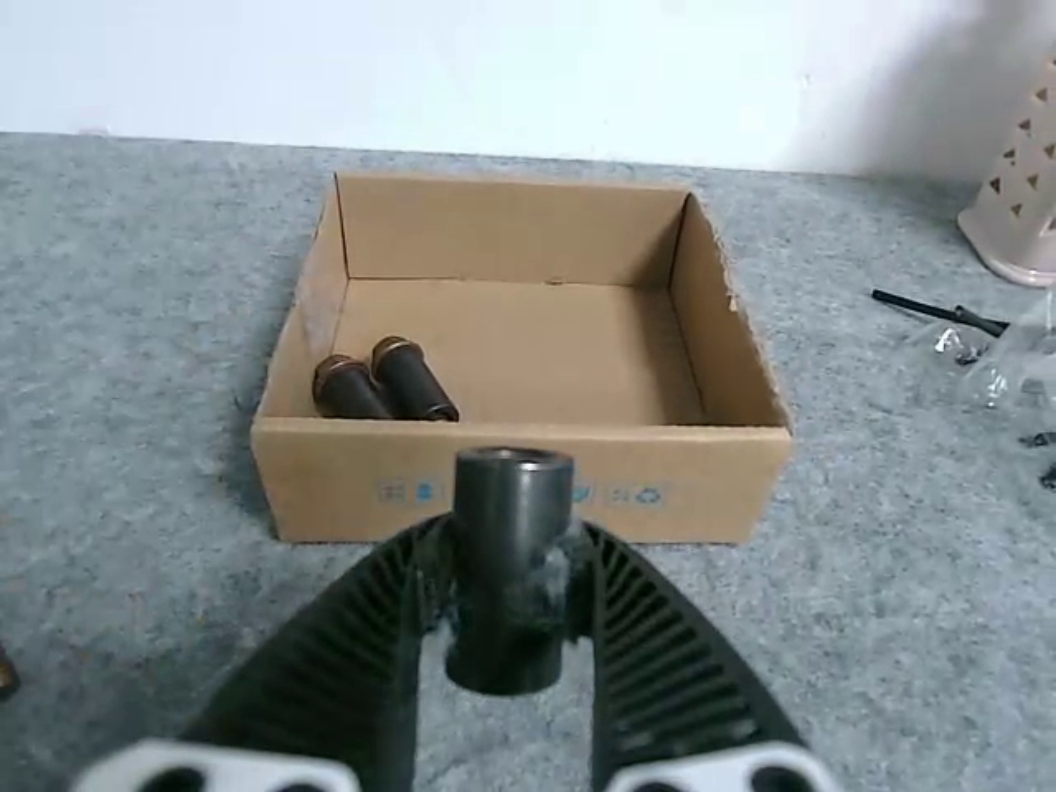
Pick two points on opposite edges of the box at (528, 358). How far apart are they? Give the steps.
Physical size ≈ 15.3 cm
Endpoints: (273, 357), (763, 359)
Size in the image = √((763 − 273)² + (359 − 357)²) = 490 px
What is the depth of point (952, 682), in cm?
21.6
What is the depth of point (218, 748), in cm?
7.3
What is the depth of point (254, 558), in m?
0.23
